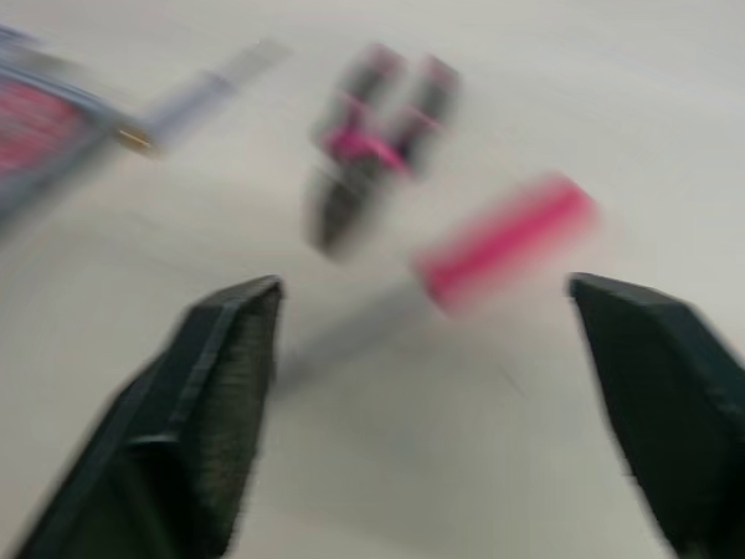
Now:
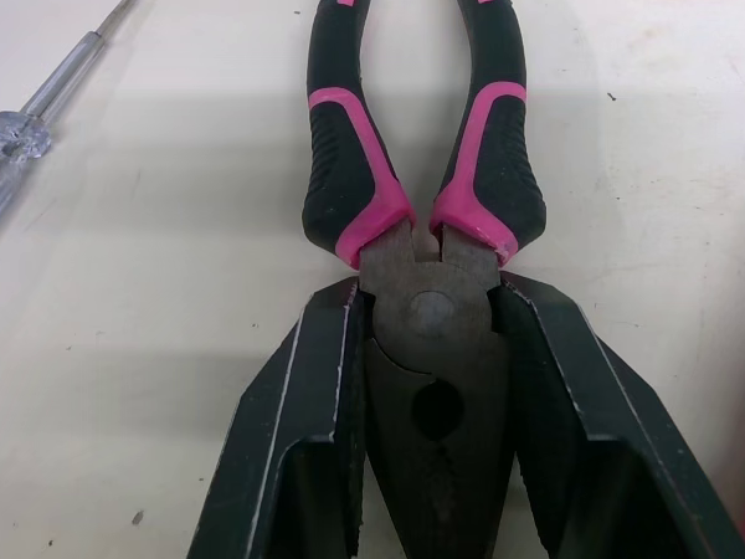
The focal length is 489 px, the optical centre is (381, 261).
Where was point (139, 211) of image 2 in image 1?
[257, 141]
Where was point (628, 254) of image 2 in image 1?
[466, 211]
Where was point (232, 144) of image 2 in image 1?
[308, 127]
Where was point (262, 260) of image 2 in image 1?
[305, 172]
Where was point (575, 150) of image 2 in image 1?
[463, 169]
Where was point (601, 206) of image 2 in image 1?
[463, 192]
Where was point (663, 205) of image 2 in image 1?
[492, 199]
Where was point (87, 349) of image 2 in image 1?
[220, 184]
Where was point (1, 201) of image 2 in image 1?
[197, 122]
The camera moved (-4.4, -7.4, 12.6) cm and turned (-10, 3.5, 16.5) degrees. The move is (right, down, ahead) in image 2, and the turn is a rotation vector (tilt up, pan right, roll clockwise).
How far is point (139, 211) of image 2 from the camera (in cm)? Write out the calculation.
In image 1: (257, 141)
Lens distortion: small
Corrected for the turn = (257, 141) rotated by (10, -3.5, -16.5) degrees = (173, 92)
Disparity in y = 92 - 211 = -119 px
Pixels from centre = 92 - 261 = -169 px
Depth = (focal length · move down - pixels from centre · move ahead) / disparity = (489 · (-7.4) - (-169) · 12.6) / (-119) = (-3618.6 - (-2129.4)) / (-119) = -1489.2 / (-119) = 12.5 cm
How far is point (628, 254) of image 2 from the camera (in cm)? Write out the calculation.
In image 1: (466, 211)
Lens distortion: small
Corrected for the turn = (466, 211) rotated by (10, -3.5, -16.5) degrees = (408, 105)
Disparity in x = 408 - 628 = -220 px
Pixels from centre = 408 - 381 = 27 px
Depth = (focal length · move right - pixels from centre · move ahead) / disparity = (489 · (-4.4) - 27 · 12.6) / (-220) = (-2151.6 - 340.2) / (-220) = -2491.8 / (-220) = 11.3 cm
